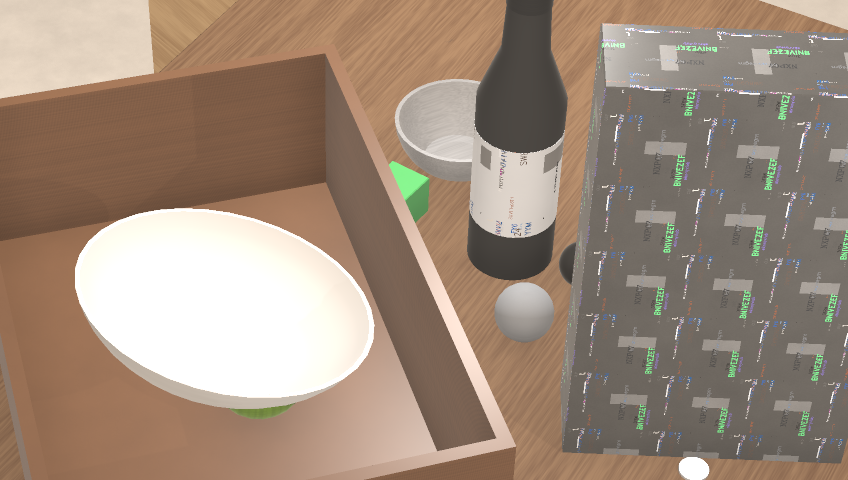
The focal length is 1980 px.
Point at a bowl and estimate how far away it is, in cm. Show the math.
Position in the image: (223, 307)
Edges: (75, 274), (370, 345)
Span in the image = sqrt((370 - 75)^2 + (345 - 274)^2) = 303 px
Physical span ≈ 17.9 cm
Depth = focal length * physical span / span in the image = 1980 * 17.9 / 303 = 117.0 cm
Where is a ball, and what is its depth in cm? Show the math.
Position in the image: (524, 312)
Edges: (503, 291), (545, 333)
Span in the image = sqrt((545 - 503)^2 + (333 - 291)^2) = 59 px
Physical span ≈ 3.9 cm
Depth = focal length * physical span / span in the image = 1980 * 3.9 / 59 = 130.9 cm
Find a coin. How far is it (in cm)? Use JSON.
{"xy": [693, 469], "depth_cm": 124.4}
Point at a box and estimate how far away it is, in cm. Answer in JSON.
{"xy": [712, 248], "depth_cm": 113.0}
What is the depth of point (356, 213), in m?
1.35
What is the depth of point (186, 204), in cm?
140.6
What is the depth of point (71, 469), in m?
1.23
